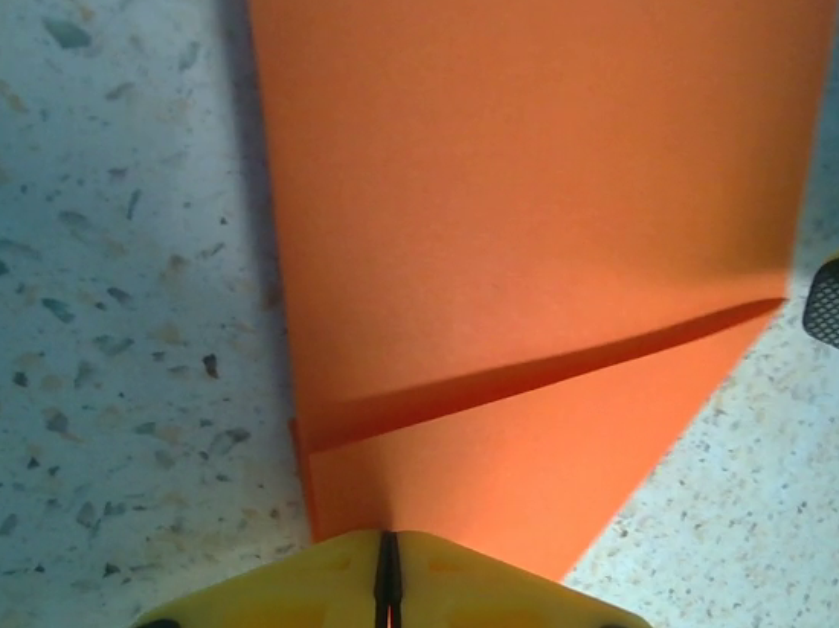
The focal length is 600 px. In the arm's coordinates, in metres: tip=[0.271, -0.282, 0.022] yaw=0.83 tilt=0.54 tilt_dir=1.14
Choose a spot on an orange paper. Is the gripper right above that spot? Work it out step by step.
Orange paper: pixel (539, 174)
Where the gripper would land: (357, 521)
Offset right in the picture ≈ 0.030 m
Offset up in the picture ≈ 0.057 m
Picture right, in the arm's axes = (cos(yaw), sin(yaw)) = (cos(0.83), sin(0.83)) = (0.675, 0.738)
Picture up, in the arm's axes = (-sin(yaw), cos(yaw)) = (-0.738, 0.675)
Move = offset right × picture right + offset up × picture up = 0.030 × (0.675, 0.738) + 0.057 × (-0.738, 0.675) = (-0.022, 0.061) m
New position = tip + move = (0.271, -0.282) + (-0.022, 0.061) = (0.249, -0.221) m
Distance to move = √((-0.022)² + 0.061²) = 0.065 m
Lined up (within 0.02 m)? 0.065 ≥ 0.02, so no
